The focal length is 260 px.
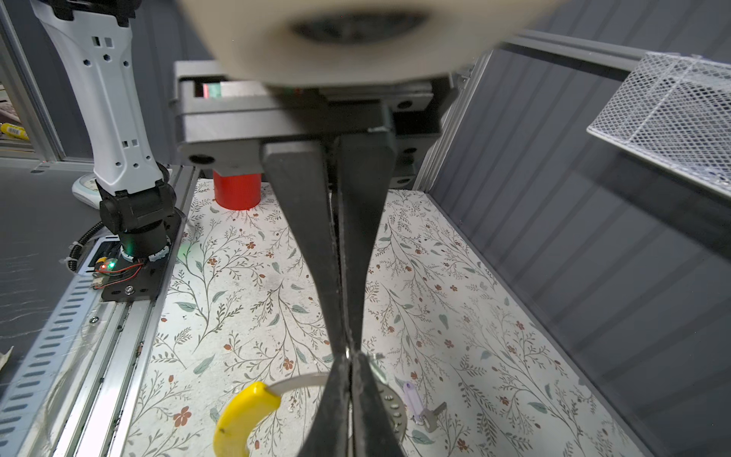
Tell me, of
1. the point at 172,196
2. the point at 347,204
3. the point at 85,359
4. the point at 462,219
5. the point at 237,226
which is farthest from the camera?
the point at 462,219

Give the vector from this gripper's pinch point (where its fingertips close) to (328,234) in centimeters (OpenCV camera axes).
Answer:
(-0.7, -4.7, -0.5)

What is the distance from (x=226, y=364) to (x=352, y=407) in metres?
0.37

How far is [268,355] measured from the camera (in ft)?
1.25

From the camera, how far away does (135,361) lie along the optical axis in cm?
34.1

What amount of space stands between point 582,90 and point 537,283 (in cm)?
39.4

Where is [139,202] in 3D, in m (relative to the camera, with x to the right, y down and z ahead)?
(-0.309, -0.028, 0.373)

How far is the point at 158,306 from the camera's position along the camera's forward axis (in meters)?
0.40

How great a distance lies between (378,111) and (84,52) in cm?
36.8

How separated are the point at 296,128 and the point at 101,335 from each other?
0.45 m

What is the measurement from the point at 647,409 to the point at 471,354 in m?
0.29

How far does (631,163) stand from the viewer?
0.45 m

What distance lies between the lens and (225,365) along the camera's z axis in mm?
358

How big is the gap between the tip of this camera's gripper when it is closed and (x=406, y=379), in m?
0.37

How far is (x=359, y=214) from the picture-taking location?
91mm

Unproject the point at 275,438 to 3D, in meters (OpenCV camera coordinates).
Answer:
(-0.093, 0.246, 0.311)

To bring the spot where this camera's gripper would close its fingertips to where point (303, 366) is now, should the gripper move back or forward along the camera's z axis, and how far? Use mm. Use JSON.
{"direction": "forward", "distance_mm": 287}

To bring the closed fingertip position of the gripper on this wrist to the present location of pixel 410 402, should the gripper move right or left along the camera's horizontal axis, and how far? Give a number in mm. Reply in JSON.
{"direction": "right", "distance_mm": 88}

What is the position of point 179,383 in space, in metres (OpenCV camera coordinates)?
(-0.222, 0.194, 0.330)

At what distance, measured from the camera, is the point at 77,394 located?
29.9 cm

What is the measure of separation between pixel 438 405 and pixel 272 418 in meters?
0.24

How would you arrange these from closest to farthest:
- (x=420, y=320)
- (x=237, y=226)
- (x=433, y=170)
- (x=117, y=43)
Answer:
(x=117, y=43) < (x=420, y=320) < (x=237, y=226) < (x=433, y=170)

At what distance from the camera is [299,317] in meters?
0.44

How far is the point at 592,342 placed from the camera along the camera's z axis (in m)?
0.50

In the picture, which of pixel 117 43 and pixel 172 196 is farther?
pixel 172 196

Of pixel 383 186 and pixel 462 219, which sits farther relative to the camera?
pixel 462 219

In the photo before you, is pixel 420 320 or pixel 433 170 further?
pixel 433 170
